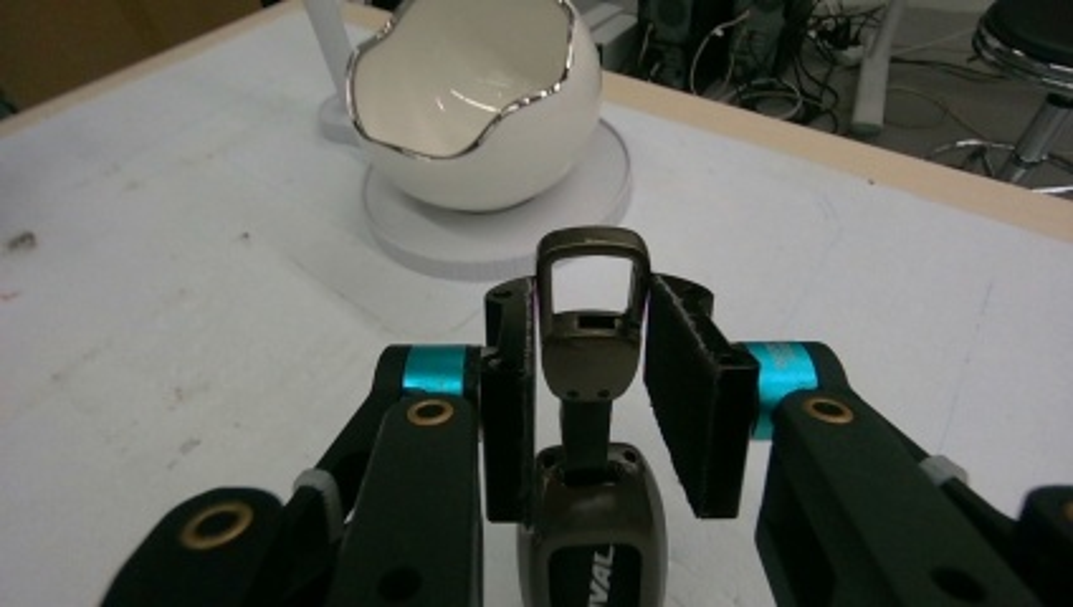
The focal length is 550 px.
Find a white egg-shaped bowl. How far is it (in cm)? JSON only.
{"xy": [469, 117], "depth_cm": 33.5}
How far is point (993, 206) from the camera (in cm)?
30.6
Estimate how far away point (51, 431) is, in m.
0.257
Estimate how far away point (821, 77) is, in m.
1.675
